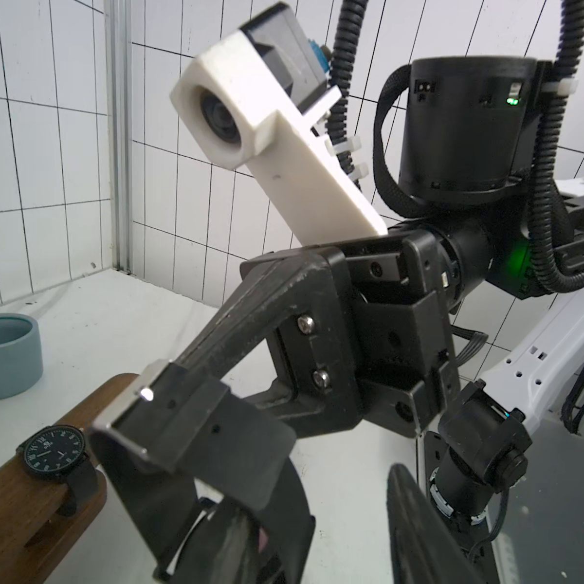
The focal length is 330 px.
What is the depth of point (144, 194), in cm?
74.3
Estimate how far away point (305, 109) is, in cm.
11.9
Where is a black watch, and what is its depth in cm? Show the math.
Location: (53, 453)
Endpoints: (39, 431), (89, 498)
Apparent span = sqrt((89 - 39)**2 + (498 - 431)**2) = 84 px
Actual span ~ 6.7 cm
Depth = focal length * actual span / apparent span = 330 * 6.7 / 84 = 26.3 cm
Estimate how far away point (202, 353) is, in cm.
10.9
